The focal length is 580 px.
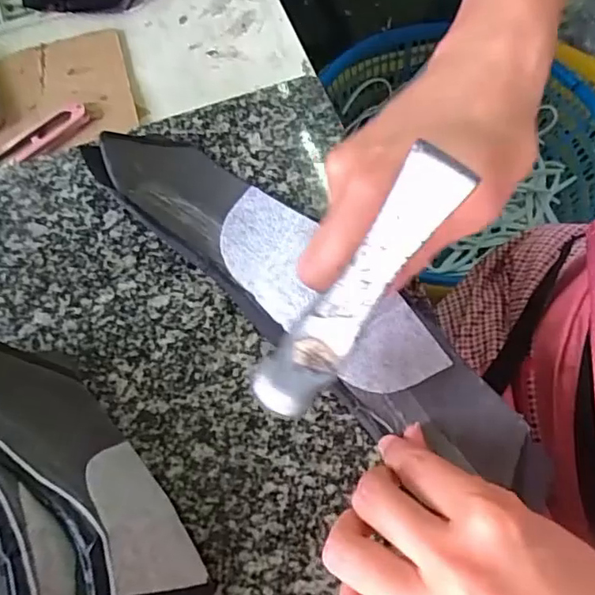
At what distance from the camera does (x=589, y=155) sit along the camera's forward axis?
102.9 cm

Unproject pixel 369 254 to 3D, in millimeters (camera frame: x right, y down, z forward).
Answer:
(23, -14, 189)

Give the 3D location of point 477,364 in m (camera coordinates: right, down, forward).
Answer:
(0.141, 0.052, 0.453)

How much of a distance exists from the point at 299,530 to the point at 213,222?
0.182 meters

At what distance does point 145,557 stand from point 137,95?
31.3 cm

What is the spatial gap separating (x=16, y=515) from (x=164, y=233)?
0.168 meters

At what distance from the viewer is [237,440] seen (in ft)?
1.021

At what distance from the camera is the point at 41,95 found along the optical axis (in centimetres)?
41.7

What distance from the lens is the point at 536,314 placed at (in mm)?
438

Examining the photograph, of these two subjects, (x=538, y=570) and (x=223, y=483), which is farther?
(x=223, y=483)

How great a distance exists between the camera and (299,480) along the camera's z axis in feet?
0.995

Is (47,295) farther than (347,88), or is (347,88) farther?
(347,88)

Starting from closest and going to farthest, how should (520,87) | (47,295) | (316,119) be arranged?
(520,87), (47,295), (316,119)

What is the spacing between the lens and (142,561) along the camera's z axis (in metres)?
0.240

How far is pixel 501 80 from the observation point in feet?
0.794

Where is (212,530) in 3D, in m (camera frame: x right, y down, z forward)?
(-0.043, 0.118, 0.295)

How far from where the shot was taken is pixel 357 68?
40.51 inches

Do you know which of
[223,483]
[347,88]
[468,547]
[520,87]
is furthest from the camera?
[347,88]

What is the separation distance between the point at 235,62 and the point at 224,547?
0.331 metres

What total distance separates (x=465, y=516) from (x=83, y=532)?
0.491 ft

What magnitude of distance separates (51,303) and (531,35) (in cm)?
28.8

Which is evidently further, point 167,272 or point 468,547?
point 167,272

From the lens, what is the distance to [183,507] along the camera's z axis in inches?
11.78
